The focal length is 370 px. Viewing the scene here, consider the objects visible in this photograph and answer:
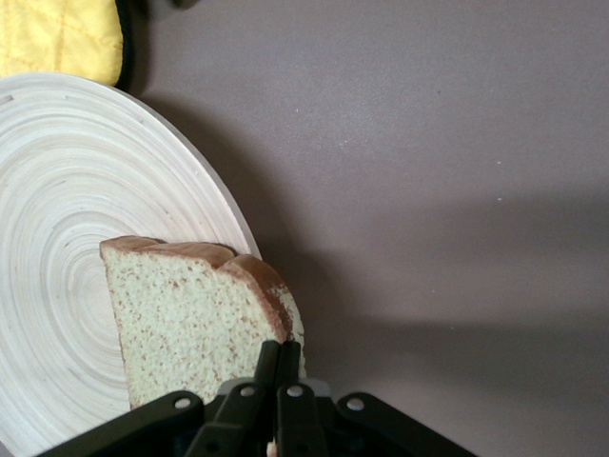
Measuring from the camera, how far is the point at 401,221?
19.0cm

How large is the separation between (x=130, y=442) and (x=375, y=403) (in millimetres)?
68

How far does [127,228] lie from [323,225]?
0.431 feet

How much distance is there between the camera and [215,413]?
0.113 m

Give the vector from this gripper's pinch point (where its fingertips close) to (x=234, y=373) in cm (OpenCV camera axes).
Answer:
(-2.5, 1.1, 1.6)

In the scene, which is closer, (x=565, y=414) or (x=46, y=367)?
(x=565, y=414)

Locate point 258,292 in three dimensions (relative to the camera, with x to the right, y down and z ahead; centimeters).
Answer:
(-2.1, 2.8, 16.3)

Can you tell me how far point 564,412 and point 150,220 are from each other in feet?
0.806

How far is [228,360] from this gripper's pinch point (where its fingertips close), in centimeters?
3.2

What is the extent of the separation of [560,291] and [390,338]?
8.5cm

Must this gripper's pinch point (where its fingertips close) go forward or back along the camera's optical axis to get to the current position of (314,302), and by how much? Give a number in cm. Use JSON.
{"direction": "forward", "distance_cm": 5.2}

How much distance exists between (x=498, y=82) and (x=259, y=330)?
156 mm

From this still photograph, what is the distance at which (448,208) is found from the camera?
0.181 metres

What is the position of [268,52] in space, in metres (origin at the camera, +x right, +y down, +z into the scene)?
(-0.021, -0.097, 0.201)

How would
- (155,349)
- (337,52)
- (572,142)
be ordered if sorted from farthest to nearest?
(155,349)
(337,52)
(572,142)

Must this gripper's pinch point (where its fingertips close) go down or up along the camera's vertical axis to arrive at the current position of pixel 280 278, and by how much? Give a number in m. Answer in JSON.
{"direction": "up", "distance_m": 0.037}

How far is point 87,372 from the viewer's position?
0.928 ft

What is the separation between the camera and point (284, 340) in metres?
0.159

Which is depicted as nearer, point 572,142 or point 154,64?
point 572,142

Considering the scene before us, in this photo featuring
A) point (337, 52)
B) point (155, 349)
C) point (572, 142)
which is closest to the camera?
point (572, 142)

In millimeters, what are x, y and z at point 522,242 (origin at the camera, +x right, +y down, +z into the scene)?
(102, 6, 172)

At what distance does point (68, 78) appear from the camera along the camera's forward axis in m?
0.200

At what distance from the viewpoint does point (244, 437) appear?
0.090 m

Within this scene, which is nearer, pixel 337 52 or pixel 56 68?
pixel 337 52

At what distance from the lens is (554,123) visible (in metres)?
0.160

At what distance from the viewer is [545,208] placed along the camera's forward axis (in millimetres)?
167
